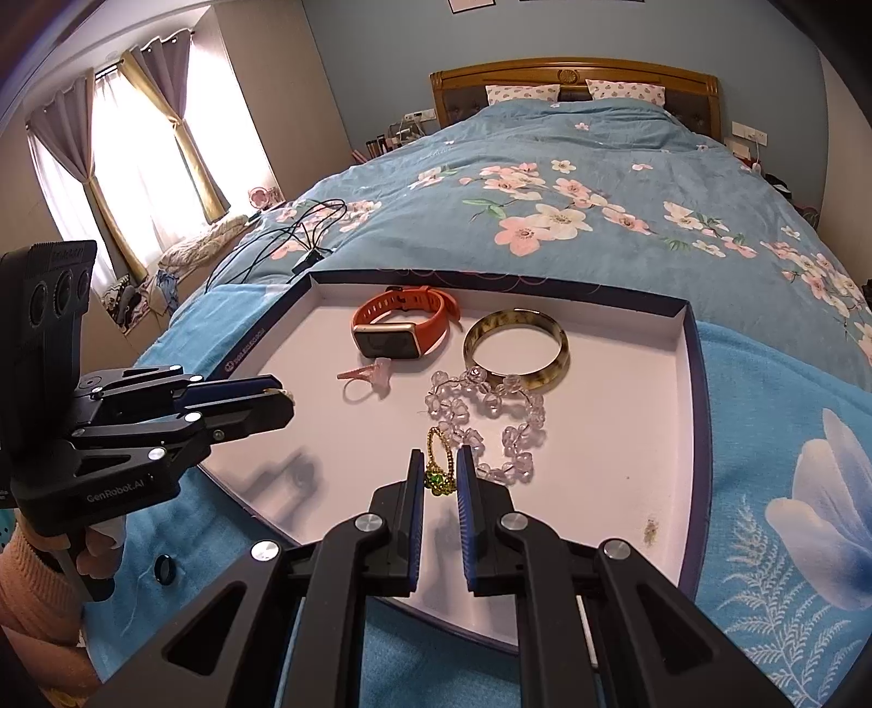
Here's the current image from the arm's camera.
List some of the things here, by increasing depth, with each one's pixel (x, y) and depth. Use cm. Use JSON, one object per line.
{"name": "clear bead bracelet", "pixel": [444, 402], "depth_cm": 18.2}
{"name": "orange smartwatch", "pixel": [391, 340], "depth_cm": 20.1}
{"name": "brown bangle", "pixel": [491, 322], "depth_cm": 20.8}

